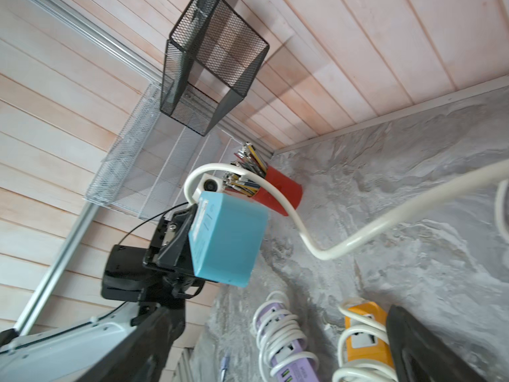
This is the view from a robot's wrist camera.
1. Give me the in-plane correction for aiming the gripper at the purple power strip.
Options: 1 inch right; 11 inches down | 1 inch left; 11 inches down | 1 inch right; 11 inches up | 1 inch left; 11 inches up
1 inch right; 11 inches down
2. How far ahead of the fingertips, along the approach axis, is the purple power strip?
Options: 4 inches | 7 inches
4 inches
